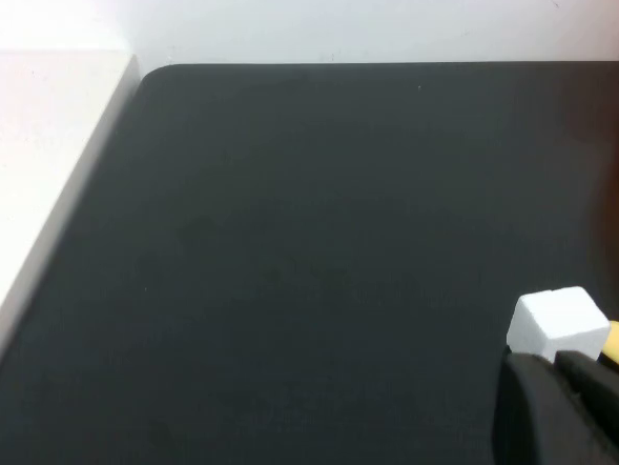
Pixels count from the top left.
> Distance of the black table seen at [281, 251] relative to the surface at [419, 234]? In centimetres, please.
8.6 centimetres or so.
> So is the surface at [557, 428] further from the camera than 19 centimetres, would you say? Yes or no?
no
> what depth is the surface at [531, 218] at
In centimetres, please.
Looks like 40.1 centimetres.
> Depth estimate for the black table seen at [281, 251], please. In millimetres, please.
380 millimetres or so.
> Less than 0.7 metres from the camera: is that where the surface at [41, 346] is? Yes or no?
yes
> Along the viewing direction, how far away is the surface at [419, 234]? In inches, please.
The depth is 15.4 inches.
